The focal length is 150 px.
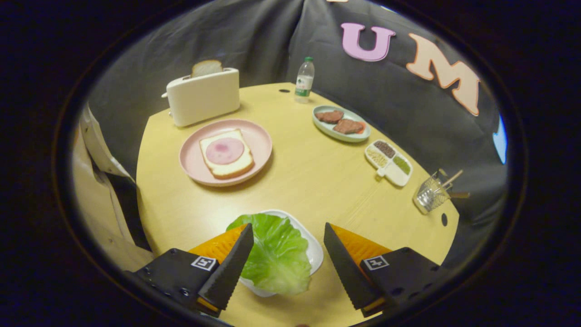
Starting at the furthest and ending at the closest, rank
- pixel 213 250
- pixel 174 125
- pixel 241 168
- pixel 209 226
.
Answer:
pixel 174 125 > pixel 241 168 > pixel 209 226 > pixel 213 250

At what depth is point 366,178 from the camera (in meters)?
0.330

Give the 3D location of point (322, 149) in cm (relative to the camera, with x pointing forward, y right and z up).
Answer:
(37.6, 7.3, 5.9)

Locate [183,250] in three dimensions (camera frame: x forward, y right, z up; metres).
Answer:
(0.156, -0.185, -0.153)

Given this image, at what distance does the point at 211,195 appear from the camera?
238mm

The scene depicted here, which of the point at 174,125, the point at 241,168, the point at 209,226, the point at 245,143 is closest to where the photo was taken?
the point at 209,226

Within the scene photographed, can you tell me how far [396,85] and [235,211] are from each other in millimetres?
684

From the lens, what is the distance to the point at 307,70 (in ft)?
1.389

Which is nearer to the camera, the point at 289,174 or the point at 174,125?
the point at 289,174

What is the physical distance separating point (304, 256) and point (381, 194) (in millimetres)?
241

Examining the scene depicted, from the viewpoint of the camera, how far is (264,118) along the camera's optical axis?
1.432 feet

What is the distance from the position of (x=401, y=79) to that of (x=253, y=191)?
0.646 m

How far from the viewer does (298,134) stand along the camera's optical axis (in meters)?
0.405

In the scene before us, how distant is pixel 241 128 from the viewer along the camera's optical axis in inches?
13.73

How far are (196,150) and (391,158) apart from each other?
0.520 meters

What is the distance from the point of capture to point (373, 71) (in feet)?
1.359

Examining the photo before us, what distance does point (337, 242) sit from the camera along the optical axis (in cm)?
10.6

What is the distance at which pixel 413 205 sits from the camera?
28.5 cm

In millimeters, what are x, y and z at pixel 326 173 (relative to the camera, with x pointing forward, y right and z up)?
(324, 70, -11)

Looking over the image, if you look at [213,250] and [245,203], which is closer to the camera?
[213,250]

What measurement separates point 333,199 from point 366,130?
12.56 inches

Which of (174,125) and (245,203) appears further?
(174,125)

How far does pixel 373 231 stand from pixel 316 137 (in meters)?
0.312
